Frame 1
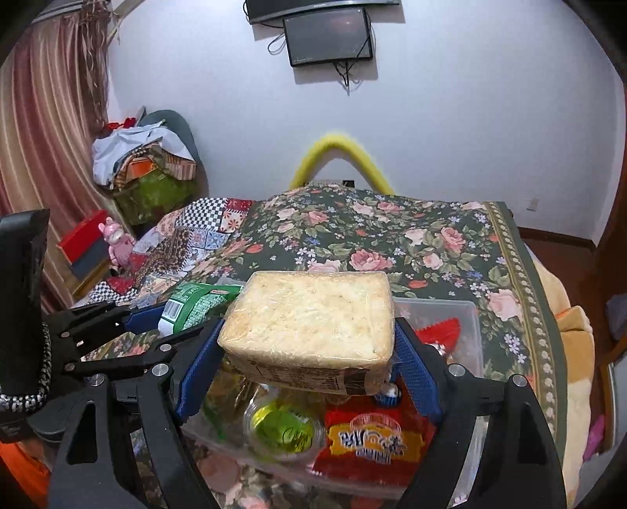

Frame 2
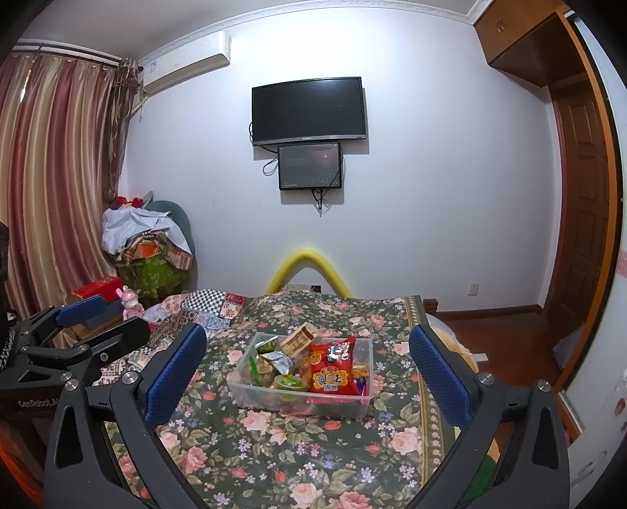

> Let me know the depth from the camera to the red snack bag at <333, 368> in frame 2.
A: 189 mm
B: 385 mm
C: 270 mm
B: 385 mm
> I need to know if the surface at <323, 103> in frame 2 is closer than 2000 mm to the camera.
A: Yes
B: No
A: Yes
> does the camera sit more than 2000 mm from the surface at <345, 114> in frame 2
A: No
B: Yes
A: No
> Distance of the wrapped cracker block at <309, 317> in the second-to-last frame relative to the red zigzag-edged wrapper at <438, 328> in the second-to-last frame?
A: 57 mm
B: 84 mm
B: 84 mm
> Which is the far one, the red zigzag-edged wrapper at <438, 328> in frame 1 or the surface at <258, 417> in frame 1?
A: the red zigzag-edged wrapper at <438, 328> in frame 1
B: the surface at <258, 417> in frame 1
B: the surface at <258, 417> in frame 1
